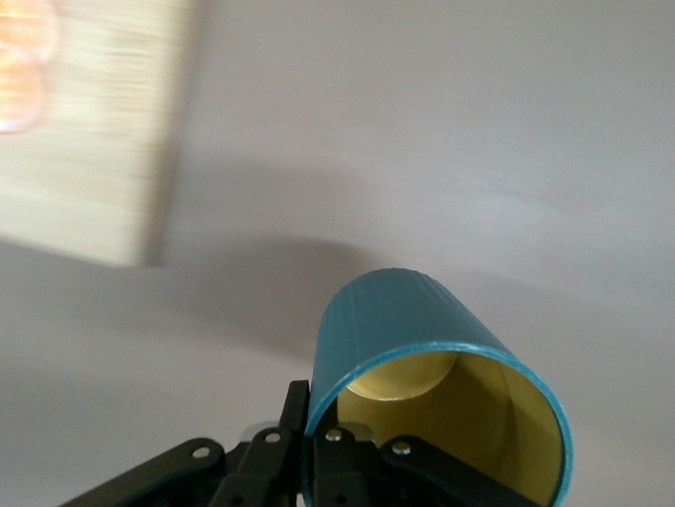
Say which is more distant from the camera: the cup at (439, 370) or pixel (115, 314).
pixel (115, 314)
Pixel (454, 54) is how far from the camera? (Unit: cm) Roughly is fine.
27 cm
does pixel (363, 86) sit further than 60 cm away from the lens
no
